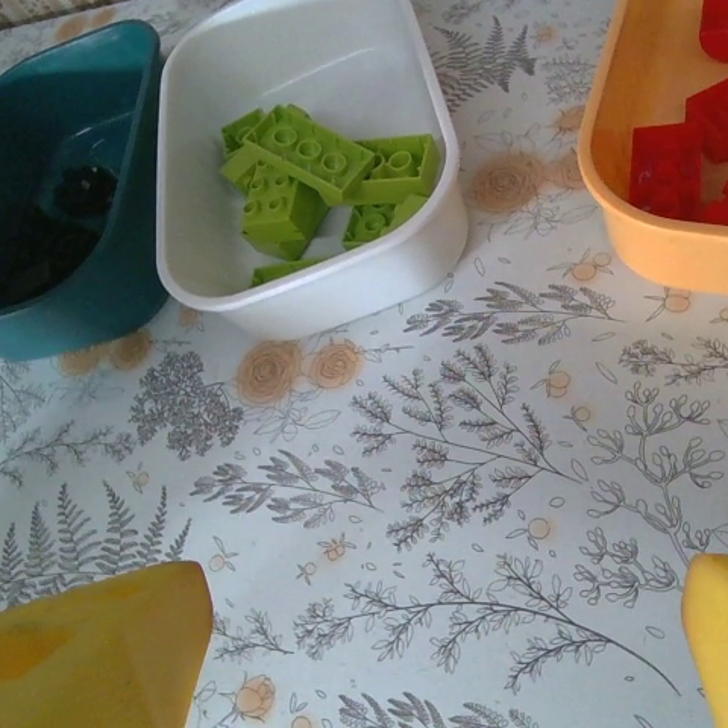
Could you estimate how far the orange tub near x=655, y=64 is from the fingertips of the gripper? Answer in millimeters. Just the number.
336
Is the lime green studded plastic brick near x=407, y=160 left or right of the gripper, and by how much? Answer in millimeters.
left by 17
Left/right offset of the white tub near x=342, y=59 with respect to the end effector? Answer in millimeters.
left by 68
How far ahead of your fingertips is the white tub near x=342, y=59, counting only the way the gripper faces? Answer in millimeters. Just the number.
404
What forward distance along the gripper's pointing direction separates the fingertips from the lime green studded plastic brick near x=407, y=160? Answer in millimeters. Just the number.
270
